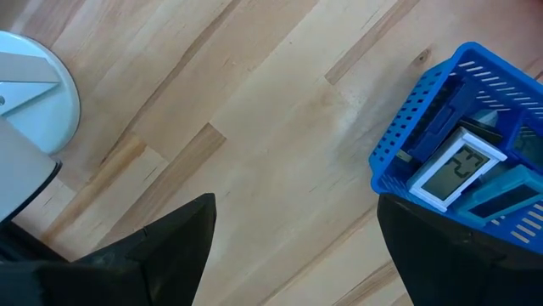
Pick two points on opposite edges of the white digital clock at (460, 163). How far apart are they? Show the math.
Real span ≈ 6.2 cm
Opposite edges: (422, 199), (484, 141)
Span in the image = √((484 - 422)² + (199 - 141)²) = 85 px
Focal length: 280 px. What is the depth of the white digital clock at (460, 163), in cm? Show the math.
Distance from the camera = focal length · real span / span in the image = 280 · 6.2 / 85 = 20.4 cm
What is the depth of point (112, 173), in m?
0.252
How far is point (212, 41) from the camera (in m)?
0.223
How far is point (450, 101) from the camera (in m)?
0.185
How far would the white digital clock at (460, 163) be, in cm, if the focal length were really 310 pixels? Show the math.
Distance from the camera = focal length · real span / span in the image = 310 · 6.2 / 85 = 22.6 cm
